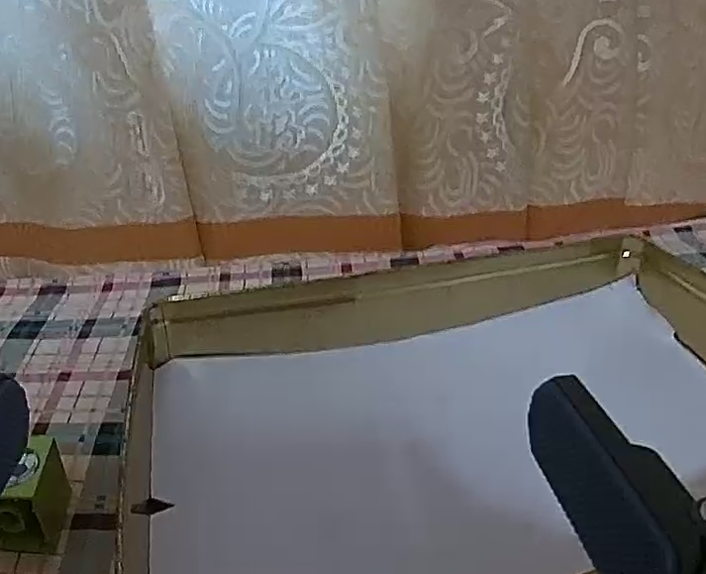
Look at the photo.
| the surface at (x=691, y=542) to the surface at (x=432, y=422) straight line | 9 inches |
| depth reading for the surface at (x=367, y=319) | 13 inches |
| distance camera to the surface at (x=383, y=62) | 15 inches |
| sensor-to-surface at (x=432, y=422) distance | 11 inches |
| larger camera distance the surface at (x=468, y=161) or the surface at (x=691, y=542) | the surface at (x=468, y=161) |
